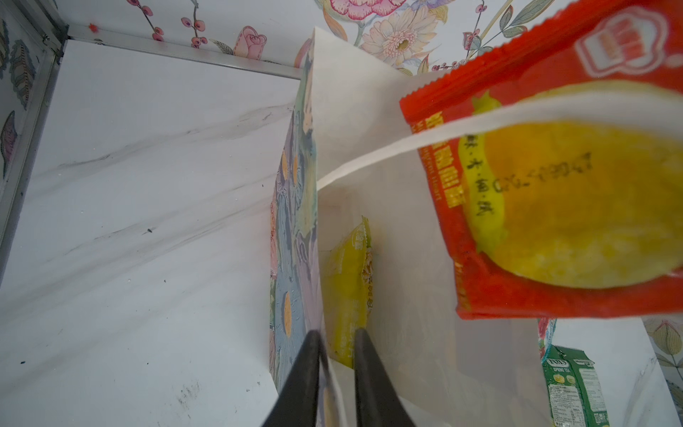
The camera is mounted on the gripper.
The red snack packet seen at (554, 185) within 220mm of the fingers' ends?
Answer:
yep
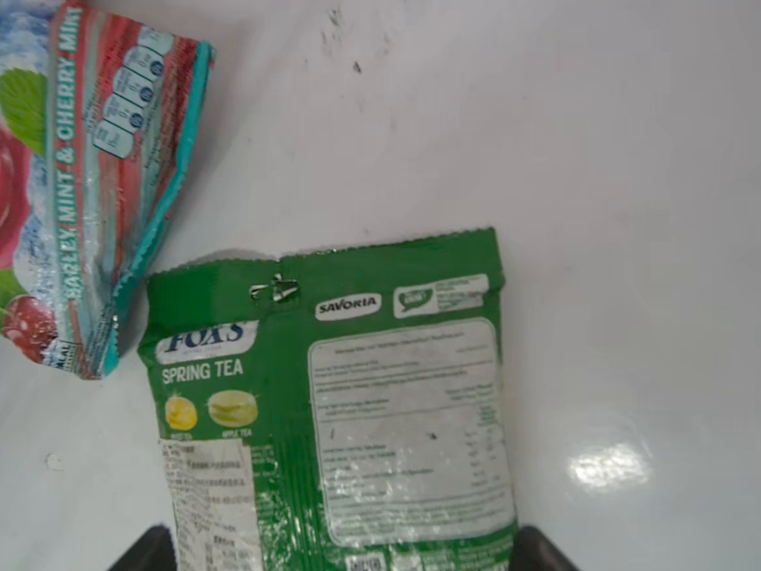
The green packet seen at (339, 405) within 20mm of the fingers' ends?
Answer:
nope
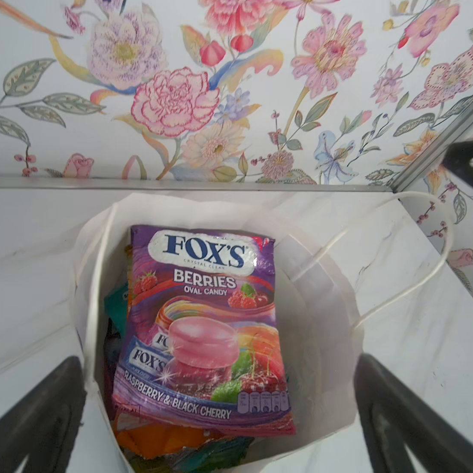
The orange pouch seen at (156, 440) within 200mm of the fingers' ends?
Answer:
yep
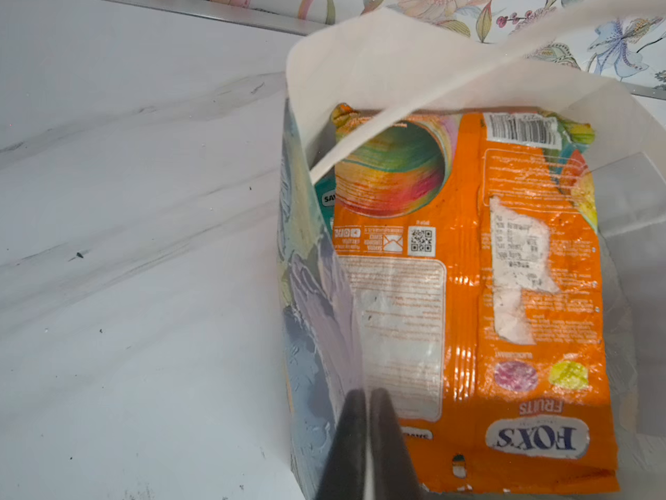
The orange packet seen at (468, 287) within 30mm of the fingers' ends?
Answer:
nope
